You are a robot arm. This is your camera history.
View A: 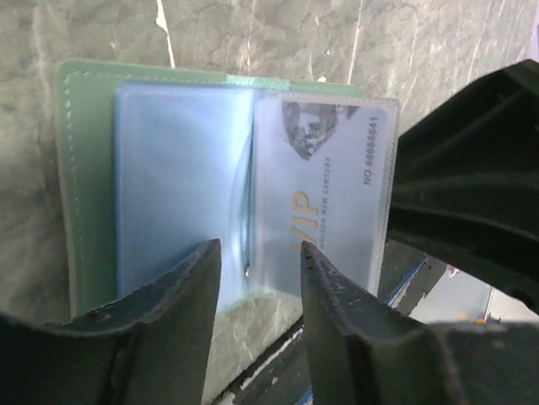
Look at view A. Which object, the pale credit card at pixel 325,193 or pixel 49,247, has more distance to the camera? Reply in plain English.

My answer is the pale credit card at pixel 325,193.

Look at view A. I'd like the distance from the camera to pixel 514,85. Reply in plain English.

It's 0.127 m away.

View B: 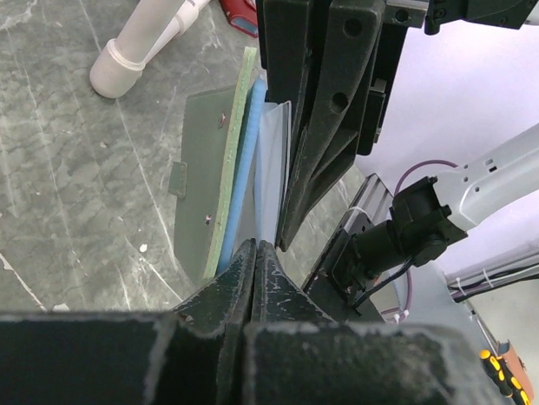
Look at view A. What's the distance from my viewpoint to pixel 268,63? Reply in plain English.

Around 0.161 m.

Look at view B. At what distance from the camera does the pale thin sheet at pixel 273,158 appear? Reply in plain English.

I'd estimate 0.156 m.

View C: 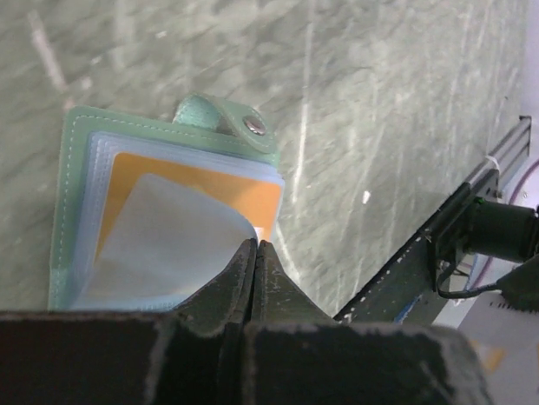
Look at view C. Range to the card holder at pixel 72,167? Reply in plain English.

Roughly 0.134 m from the viewpoint.

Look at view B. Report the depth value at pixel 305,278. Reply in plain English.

Estimated at 0.431 m.

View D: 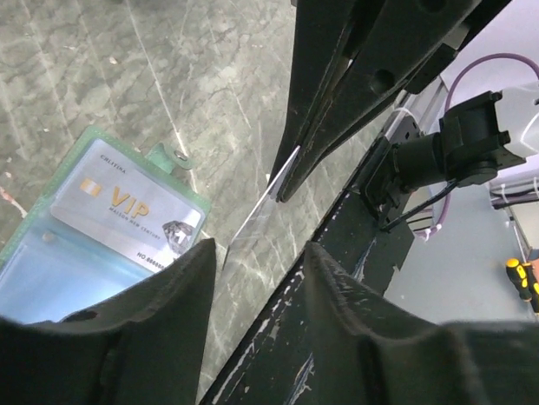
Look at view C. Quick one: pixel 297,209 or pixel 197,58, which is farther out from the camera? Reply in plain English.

Pixel 297,209 lies farther out.

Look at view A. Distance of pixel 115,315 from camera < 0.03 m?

no

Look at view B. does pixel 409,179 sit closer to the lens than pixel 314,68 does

no

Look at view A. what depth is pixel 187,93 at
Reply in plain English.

Approximately 0.119 m.

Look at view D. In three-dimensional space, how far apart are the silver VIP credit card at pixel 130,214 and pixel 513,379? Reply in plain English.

Straight line: 0.246 m.

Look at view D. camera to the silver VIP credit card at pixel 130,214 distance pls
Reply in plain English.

The silver VIP credit card at pixel 130,214 sits about 0.249 m away.

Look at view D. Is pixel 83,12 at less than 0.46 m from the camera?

yes

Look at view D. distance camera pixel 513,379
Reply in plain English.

0.030 m from the camera.

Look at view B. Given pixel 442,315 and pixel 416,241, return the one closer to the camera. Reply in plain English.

Pixel 416,241 is closest.

